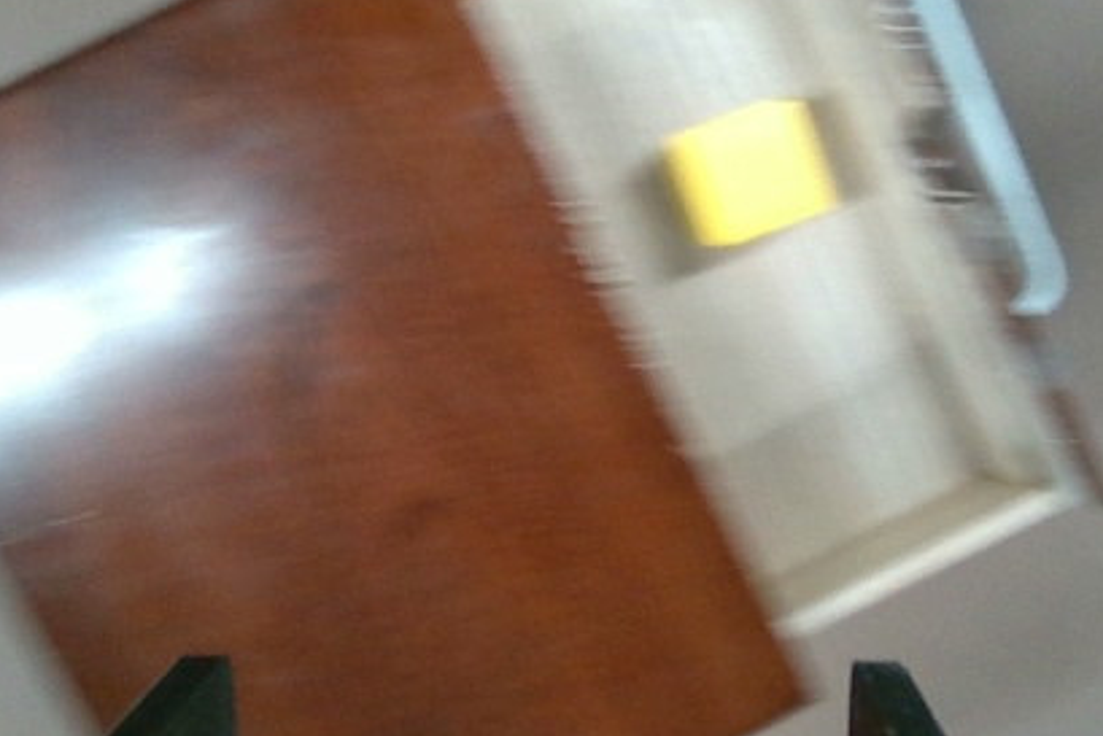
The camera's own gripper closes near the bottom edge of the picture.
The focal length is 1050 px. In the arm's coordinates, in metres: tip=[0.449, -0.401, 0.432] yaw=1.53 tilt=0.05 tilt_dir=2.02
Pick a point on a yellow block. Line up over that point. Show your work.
Yellow block: pixel (751, 173)
Spot straight below the gripper: (556, 449)
Gap right in the image ≈ 0.082 m
Gap up in the image ≈ 0.104 m
Image right, in the arm's axes = (cos(yaw), sin(yaw)) = (cos(1.53), sin(1.53)) = (0.041, 0.999)
Image up, in the arm's axes = (-sin(yaw), cos(yaw)) = (-0.999, 0.041)
Move = gap right * image right + gap up * image up = 0.082 * (0.041, 0.999) + 0.104 * (-0.999, 0.041) = (-0.101, 0.086) m
Goal = tip + move = (0.449, -0.401) + (-0.101, 0.086) = (0.348, -0.315) m
Distance to move = sqrt((-0.101)^2 + 0.086^2) = 0.133 m
Already lined up (within 0.02 m)? 0.133 >= 0.02, so no
